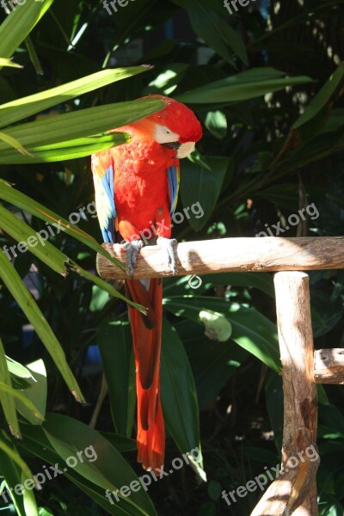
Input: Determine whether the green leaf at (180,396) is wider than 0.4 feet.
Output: No
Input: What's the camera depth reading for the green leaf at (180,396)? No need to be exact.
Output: Around 7 feet.
